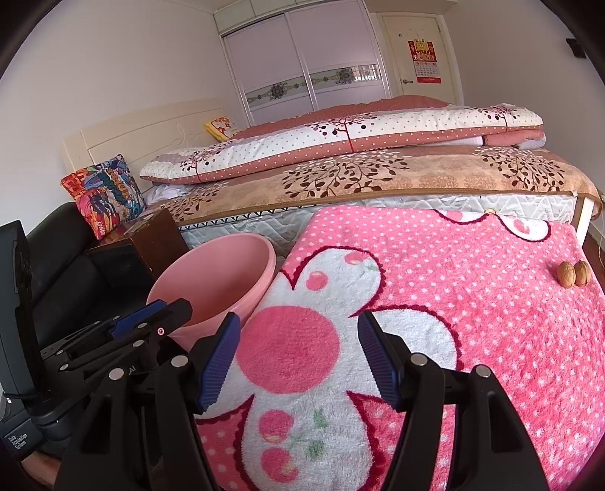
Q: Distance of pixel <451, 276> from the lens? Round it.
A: That's 24 cm.
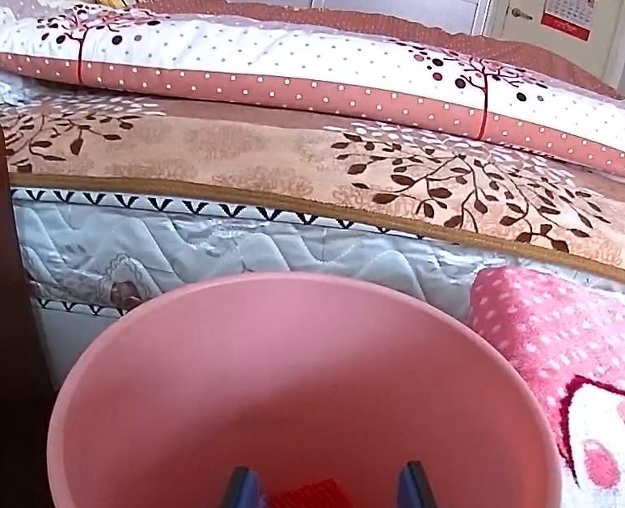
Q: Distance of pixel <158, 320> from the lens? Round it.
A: That's 25 cm.
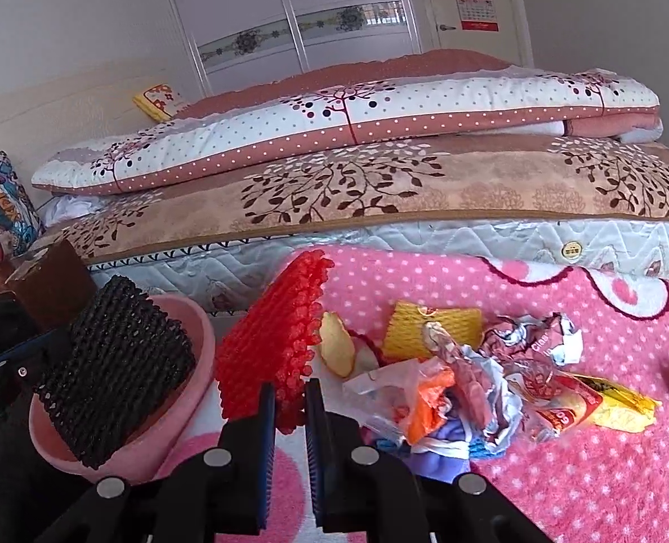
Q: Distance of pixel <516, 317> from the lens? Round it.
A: That's 27 cm.
